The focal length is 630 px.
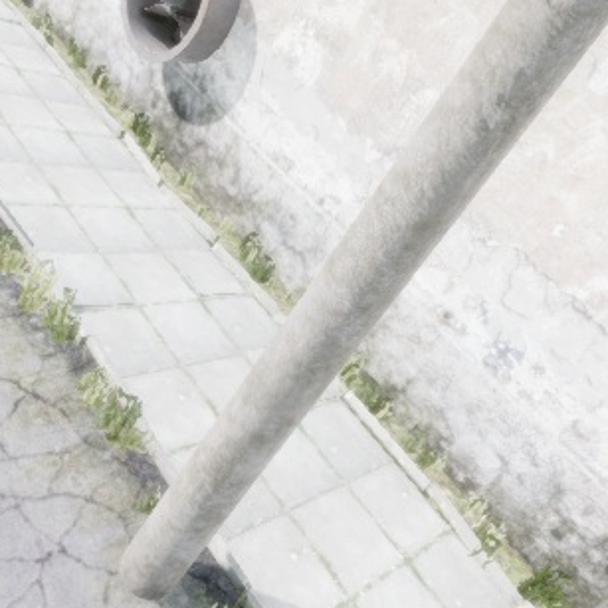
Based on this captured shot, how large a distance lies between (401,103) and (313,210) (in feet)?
6.00

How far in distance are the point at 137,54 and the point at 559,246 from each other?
279 inches

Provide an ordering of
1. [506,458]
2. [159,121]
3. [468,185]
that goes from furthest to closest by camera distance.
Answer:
[159,121]
[506,458]
[468,185]

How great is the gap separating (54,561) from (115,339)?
2.76m

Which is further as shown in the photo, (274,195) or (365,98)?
(274,195)

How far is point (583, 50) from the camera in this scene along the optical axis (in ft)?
9.05

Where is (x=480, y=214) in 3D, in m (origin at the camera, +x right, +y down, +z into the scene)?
(1.97, -1.01, 7.68)

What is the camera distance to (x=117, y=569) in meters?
4.78

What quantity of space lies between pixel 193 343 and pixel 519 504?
13.9ft

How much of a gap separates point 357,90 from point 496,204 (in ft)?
8.02

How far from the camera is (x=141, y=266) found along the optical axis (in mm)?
8148

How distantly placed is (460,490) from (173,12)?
27.0 ft

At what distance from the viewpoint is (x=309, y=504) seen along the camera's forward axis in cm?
648

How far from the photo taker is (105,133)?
34.7 ft

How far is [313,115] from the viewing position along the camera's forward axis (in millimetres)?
9018

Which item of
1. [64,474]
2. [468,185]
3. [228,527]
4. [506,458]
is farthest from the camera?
[506,458]

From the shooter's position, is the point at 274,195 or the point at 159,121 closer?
the point at 274,195

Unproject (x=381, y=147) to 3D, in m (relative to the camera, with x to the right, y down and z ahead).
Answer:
(0.93, -1.98, 8.40)

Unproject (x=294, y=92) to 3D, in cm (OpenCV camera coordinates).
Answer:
(-20, -298, 919)

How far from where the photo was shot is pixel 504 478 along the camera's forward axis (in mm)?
7716

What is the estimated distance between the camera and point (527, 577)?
7451mm

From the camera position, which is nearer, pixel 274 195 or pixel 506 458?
pixel 506 458

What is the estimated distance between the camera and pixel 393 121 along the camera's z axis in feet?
27.2
